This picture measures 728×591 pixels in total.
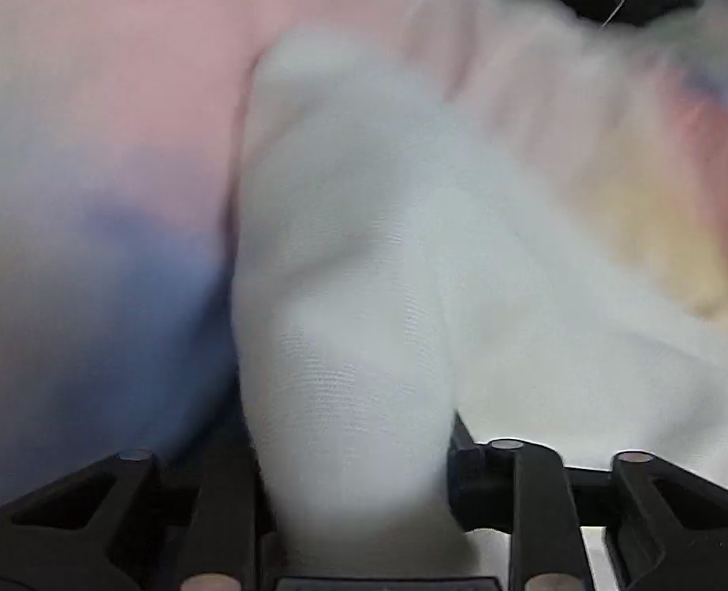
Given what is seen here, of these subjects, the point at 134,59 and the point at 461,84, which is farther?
the point at 461,84

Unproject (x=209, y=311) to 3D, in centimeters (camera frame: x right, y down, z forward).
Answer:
(-5.6, 0.6, 21.0)

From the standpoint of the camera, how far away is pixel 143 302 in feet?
0.64

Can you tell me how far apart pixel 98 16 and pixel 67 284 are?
0.11 meters

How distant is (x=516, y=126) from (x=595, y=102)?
0.526 ft

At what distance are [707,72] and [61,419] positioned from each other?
84.6 centimetres

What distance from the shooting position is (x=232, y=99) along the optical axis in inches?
9.65

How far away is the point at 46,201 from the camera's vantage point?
0.18 m

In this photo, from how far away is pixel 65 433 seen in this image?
16.9cm

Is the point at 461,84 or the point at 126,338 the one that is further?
the point at 461,84

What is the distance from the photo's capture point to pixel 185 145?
0.720 ft

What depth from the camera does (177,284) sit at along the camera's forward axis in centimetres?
20.3

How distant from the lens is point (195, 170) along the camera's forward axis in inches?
8.68

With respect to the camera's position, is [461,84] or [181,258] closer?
[181,258]

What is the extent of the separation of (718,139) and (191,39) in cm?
60.3

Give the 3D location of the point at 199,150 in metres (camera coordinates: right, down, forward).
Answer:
(-0.065, -0.057, 0.224)

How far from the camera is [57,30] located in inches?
7.46

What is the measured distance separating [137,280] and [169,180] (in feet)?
0.14

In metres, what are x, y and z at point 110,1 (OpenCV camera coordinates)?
(-0.105, -0.119, 0.206)

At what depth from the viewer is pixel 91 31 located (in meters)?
0.20

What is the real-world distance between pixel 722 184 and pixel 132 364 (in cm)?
60.7
